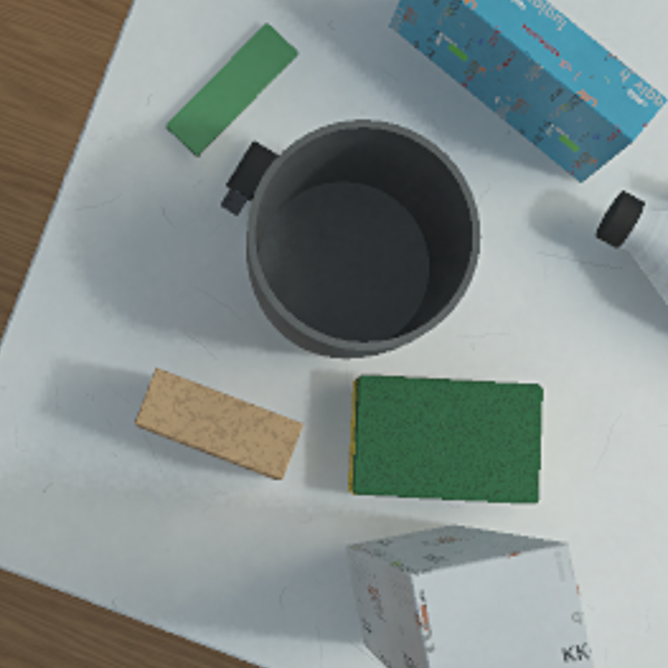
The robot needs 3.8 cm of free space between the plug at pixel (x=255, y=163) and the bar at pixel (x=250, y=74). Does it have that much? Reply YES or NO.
NO.
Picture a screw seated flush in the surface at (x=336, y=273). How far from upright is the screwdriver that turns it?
0°.
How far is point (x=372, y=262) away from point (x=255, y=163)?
8.9 cm.
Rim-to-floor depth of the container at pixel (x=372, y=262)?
10.1 cm.
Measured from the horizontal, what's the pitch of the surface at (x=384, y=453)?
0°.
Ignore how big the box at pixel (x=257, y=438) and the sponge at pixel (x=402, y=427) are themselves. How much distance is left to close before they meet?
3.1 cm.
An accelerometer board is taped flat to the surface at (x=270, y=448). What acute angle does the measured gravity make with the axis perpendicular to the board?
0°.
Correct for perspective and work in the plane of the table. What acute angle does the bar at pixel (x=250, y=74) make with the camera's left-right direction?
47°.
